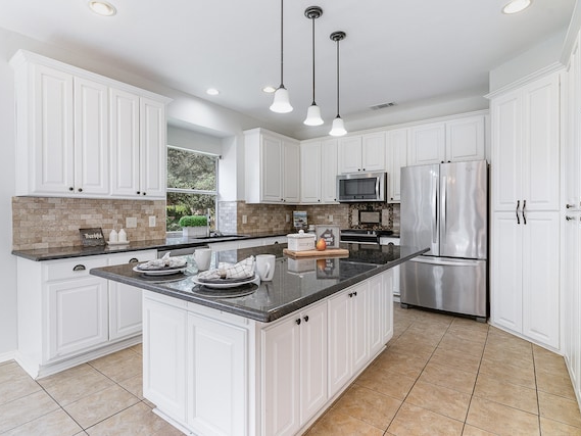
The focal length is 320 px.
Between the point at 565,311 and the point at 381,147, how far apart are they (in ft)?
9.32

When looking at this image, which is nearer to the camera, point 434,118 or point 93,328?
point 93,328

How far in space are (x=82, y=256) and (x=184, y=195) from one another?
1989 mm

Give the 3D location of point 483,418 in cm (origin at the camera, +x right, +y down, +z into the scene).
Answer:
(114, 118, 189)

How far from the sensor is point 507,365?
8.39 ft

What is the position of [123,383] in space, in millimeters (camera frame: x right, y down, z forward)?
(-1208, 1193, 2250)

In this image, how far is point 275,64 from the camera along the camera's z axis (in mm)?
3255

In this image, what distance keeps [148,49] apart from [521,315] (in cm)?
433

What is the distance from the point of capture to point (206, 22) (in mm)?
2521

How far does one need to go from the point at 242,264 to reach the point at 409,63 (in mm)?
2906

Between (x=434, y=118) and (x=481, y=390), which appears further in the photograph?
(x=434, y=118)

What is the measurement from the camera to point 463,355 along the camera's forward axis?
107 inches

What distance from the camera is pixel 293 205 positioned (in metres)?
5.92

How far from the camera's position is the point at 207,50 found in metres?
2.95

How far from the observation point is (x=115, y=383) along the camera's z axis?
88.5 inches

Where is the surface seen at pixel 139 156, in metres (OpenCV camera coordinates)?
(-1.54, -0.63, 3.19)

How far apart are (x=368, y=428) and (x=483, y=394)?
0.93 meters

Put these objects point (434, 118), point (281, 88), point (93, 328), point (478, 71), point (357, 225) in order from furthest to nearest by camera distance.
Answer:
1. point (357, 225)
2. point (434, 118)
3. point (478, 71)
4. point (93, 328)
5. point (281, 88)

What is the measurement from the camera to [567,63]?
253 cm

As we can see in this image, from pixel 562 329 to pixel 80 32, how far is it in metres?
4.77

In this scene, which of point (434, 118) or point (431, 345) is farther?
point (434, 118)

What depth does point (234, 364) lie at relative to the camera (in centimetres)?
138

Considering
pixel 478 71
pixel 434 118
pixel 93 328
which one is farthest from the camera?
pixel 434 118
